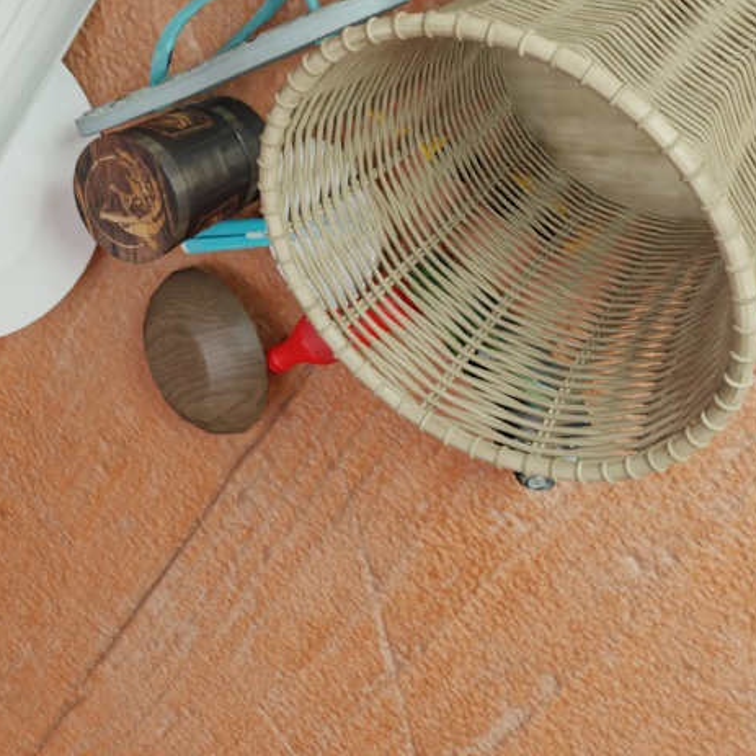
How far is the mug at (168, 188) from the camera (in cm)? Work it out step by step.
Opposite edges: (74, 196), (264, 124)
True size across the line of sight ≈ 12.6 cm
Size in the image = √((264 - 74)² + (196 - 124)²) = 203 px
Focal length ≈ 1500 px
Depth = focal length × true size / size in the image = 1500 × 12.6 / 203 = 93.1 cm
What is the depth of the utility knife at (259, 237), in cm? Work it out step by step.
Opposite edges: (188, 239), (327, 225)
True size across the line of sight ≈ 8.6 cm
Size in the image = √((327 - 188)² + (239 - 225)²) = 140 px
Depth = focal length × true size / size in the image = 1500 × 8.6 / 140 = 92.1 cm
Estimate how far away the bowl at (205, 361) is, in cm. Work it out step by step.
Opposite edges: (177, 270), (233, 434)
True size across the line of sight ≈ 11.5 cm
Size in the image = √((233 - 177)² + (434 - 270)²) = 173 px
Depth = focal length × true size / size in the image = 1500 × 11.5 / 173 = 99.7 cm
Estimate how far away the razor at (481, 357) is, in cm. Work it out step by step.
Opposite edges: (391, 296), (546, 442)
True size across the line of sight ≈ 12.1 cm
Size in the image = √((546 - 391)² + (442 - 296)²) = 213 px
Depth = focal length × true size / size in the image = 1500 × 12.1 / 213 = 85.2 cm
